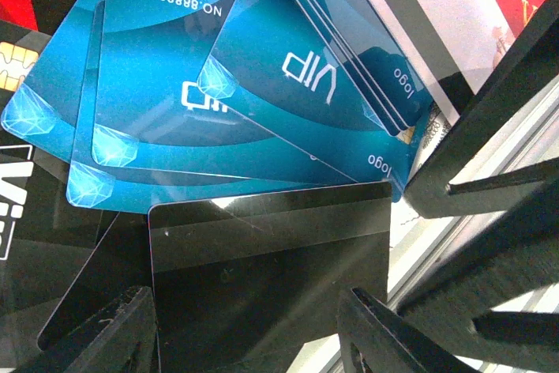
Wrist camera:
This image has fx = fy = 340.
In your own frame, how far and which ways do you need to move to touch the black VIP card @ (260, 254) (centimetres)?
right: 0.4 cm, up: 0.6 cm, forward: 1.5 cm
